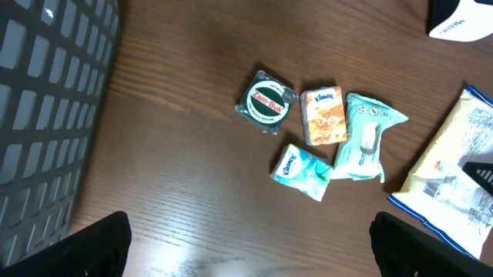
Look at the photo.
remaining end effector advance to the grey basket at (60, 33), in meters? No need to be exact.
0.12 m

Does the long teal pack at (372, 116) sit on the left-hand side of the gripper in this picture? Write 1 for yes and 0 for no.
0

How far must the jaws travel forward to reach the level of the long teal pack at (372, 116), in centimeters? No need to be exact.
24 cm

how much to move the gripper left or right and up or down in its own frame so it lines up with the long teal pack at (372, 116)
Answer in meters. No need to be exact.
right 0.17 m; down 0.05 m

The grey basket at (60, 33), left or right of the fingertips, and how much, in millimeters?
left 136 mm

